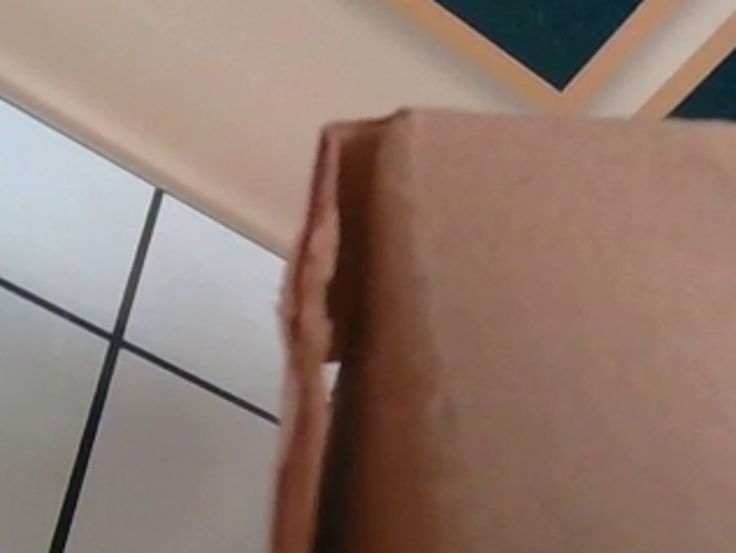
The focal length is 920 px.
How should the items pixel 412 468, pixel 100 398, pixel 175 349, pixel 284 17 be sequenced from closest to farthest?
pixel 412 468
pixel 100 398
pixel 175 349
pixel 284 17

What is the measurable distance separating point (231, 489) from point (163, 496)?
2.6cm

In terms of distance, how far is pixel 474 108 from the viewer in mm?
405

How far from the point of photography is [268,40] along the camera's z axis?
38.1cm

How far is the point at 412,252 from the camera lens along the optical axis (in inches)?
2.84

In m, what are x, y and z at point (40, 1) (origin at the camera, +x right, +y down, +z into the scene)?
(-0.131, -0.110, 0.367)

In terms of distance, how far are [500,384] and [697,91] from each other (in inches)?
14.54

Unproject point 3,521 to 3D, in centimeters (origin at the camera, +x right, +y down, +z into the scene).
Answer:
(-9.2, 6.2, 21.9)

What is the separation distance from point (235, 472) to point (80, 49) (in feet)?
0.645

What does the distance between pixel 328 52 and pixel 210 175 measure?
72 mm

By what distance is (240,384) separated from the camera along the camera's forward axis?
31.8 centimetres

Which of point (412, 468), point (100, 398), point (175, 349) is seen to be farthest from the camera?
point (175, 349)

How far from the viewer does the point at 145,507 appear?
0.824 feet

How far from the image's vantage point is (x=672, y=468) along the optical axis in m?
0.062

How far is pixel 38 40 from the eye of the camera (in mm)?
373

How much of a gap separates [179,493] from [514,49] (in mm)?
229

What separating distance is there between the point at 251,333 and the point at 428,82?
0.431ft

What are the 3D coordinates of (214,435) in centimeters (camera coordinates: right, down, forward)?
(-5.0, 5.1, 29.1)

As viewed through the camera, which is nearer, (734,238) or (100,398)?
(734,238)

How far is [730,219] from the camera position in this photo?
3.17 inches

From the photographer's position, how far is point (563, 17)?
383 mm
